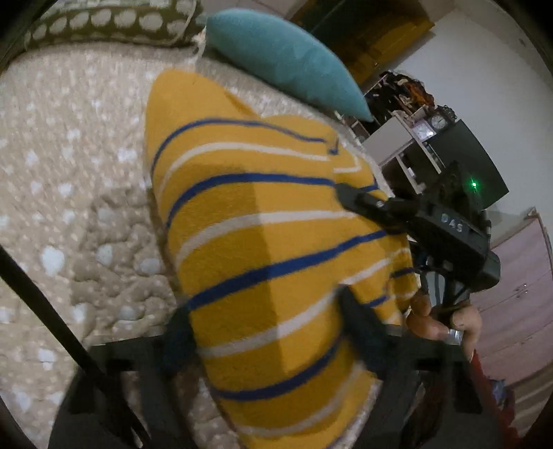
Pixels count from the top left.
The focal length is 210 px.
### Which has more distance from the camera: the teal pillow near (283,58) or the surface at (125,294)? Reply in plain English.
Probably the teal pillow near (283,58).

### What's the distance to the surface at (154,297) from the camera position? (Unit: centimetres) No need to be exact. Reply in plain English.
10 centimetres, roughly.

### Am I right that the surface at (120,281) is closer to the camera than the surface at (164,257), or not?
Yes

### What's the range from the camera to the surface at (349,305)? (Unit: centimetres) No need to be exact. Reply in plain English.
Around 9 centimetres.

